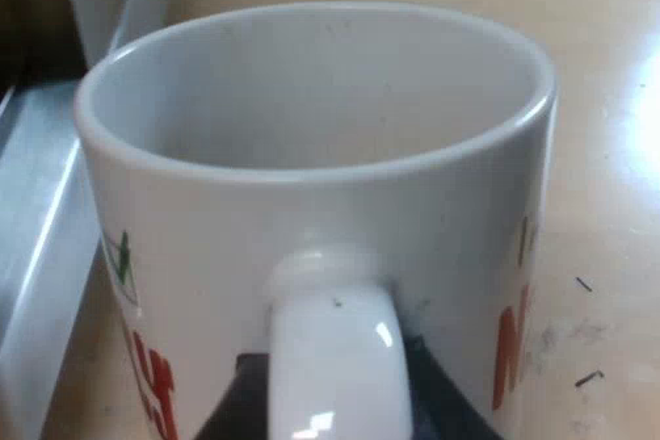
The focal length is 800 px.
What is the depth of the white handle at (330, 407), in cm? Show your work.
Actual span ≈ 1.6 cm
Endpoints: (268, 410), (411, 404)
Span in pixels = √((411 - 268)² + (410 - 404)²) = 143 px
Distance = focal length × actual span / span in pixels = 800 × 1.6 / 143 = 9.0 cm
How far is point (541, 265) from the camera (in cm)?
27.4
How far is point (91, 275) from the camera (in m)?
0.270
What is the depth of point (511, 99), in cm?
15.5
